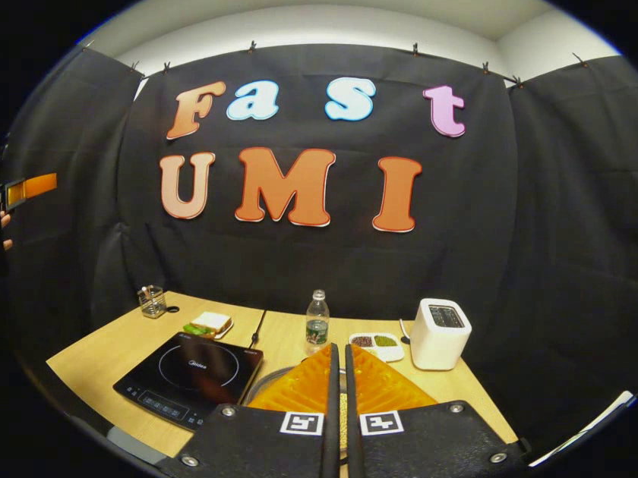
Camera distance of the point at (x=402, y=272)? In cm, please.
Estimated at 86.5cm.
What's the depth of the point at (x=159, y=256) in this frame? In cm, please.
87.8cm from the camera.
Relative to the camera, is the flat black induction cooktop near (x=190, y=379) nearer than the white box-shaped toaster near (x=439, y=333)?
yes
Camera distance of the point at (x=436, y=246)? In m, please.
Maybe 0.838m.
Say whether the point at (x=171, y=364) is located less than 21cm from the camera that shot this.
no
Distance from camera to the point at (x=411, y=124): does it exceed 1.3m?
no
